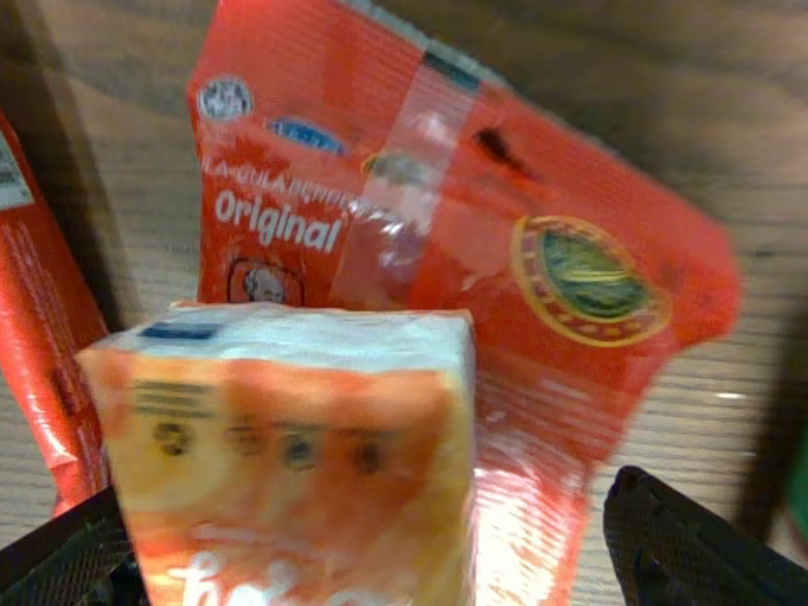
- If you want to line up with the packet at (32, 297), is it a left or a right move?
- left
- I'd like to know the vertical offset, gripper frame, from my fingers' line to the packet at (32, 297). Measure in centimeters. A rough figure will do.
- 3 cm up
